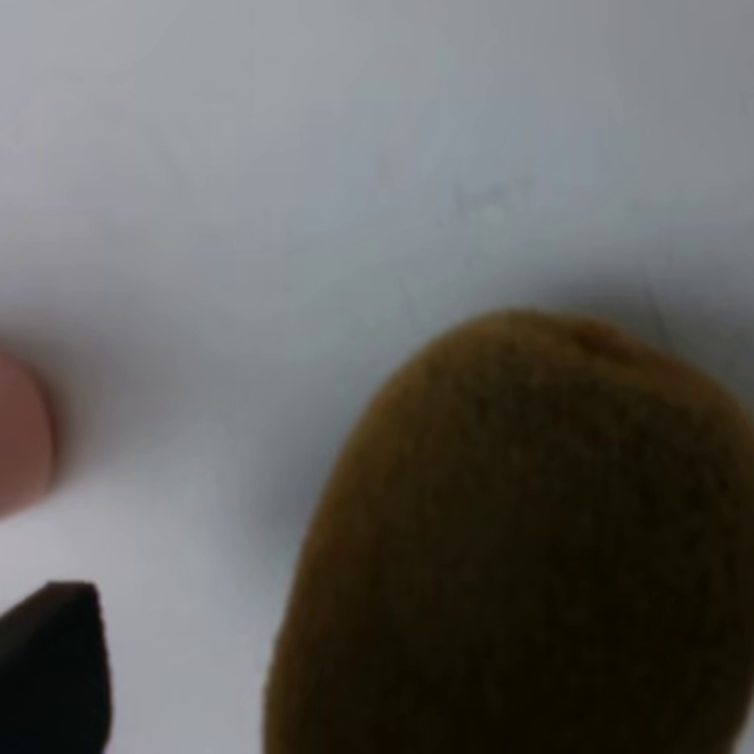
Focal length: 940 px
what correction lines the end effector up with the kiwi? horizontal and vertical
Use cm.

right 0.7 centimeters, up 1.4 centimeters

